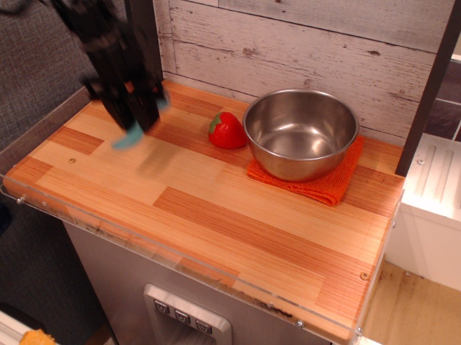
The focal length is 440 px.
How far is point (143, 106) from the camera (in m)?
0.448
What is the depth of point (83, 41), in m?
0.404
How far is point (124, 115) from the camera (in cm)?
47.7
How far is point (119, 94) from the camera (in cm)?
45.7
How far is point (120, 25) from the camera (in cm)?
42.5
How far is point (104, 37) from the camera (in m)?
0.405
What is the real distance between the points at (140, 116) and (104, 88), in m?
0.048
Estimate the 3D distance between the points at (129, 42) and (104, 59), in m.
0.033
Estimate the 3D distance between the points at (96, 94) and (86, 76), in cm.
2.1
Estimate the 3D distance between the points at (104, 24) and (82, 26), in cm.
2.0
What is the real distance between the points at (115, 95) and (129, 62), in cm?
4.2
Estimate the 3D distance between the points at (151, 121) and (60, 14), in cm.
13.9
